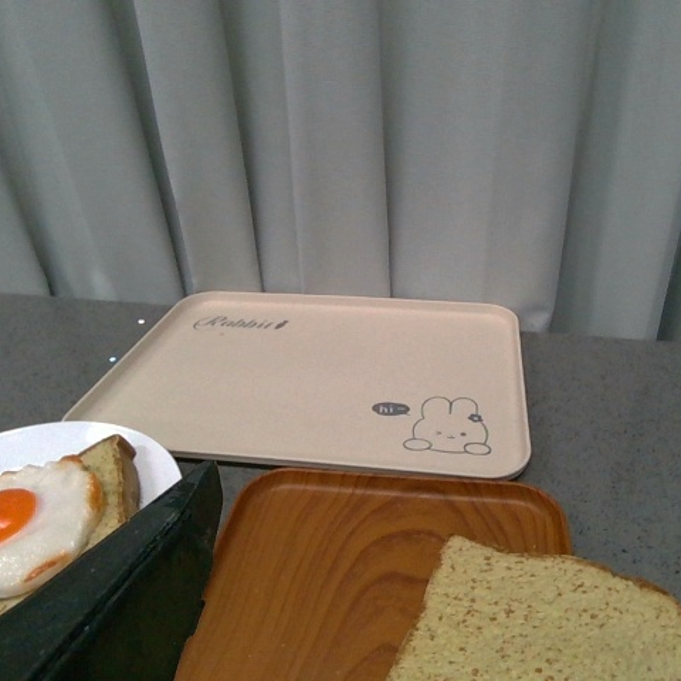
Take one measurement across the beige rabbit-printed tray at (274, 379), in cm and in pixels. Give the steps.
True size: about 37.5 cm
Opposite edges: (113, 367), (523, 393)
Size in pixels = sqrt((523 - 113)^2 + (393 - 367)^2) = 411 px
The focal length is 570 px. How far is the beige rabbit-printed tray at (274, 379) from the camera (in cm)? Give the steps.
Depth = focal length * true size / size in pixels = 570 * 37.5 / 411 = 52.0 cm
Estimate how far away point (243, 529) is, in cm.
37.2
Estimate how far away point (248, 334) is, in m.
0.587
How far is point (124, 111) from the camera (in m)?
0.542
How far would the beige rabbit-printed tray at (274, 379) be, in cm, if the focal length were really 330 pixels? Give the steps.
Depth = focal length * true size / size in pixels = 330 * 37.5 / 411 = 30.1 cm
